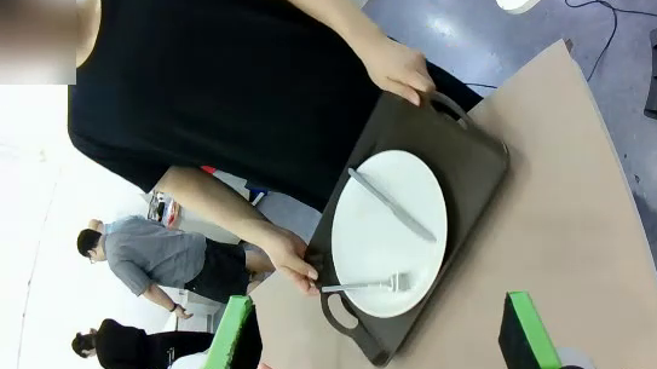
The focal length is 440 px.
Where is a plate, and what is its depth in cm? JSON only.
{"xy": [375, 248], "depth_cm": 69.7}
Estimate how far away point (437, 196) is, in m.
0.61
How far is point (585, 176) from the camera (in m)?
0.46
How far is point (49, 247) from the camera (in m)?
3.60
